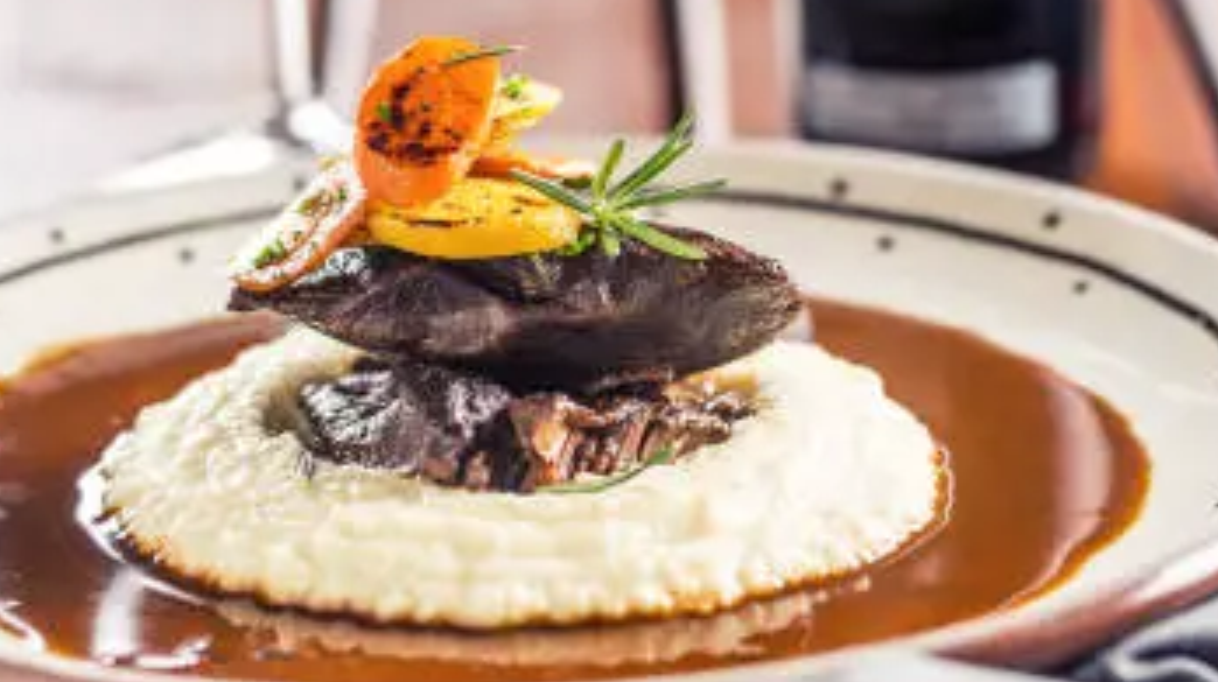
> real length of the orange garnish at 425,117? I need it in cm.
3
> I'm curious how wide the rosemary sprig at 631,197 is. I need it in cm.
2
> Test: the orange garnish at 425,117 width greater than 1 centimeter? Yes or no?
Yes
